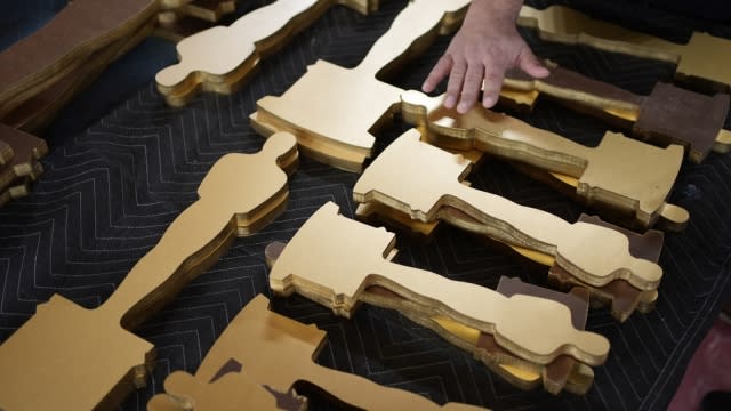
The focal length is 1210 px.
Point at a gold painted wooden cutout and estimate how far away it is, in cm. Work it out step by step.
Location: (475, 306)
Edges: (288, 244), (608, 349)
Apparent size = √((608 − 288)² + (349 − 244)²) = 337 px
True size ≈ 46.0 cm
Depth = focal length × true size / apparent size = 1210 × 46.0 / 337 = 165.2 cm
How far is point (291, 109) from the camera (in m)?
1.910
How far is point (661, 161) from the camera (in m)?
1.803
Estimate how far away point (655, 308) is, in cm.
169.9
